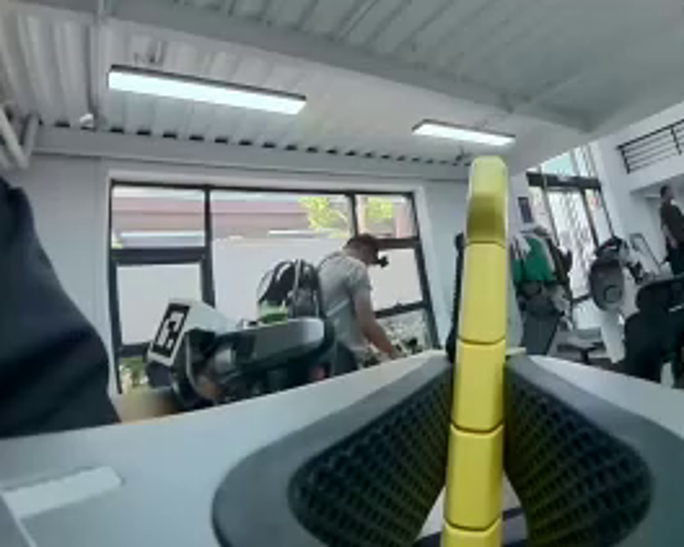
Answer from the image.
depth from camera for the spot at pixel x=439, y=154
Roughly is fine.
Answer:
Depth: 4.84 metres.
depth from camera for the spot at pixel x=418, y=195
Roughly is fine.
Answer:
Depth: 5.15 metres.
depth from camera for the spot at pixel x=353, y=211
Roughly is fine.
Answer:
Depth: 4.86 metres.
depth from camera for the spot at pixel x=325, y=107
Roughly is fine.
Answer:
Depth: 3.29 metres.
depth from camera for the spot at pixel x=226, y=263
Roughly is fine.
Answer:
Depth: 4.19 metres.
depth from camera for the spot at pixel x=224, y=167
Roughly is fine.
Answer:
Depth: 3.94 metres.
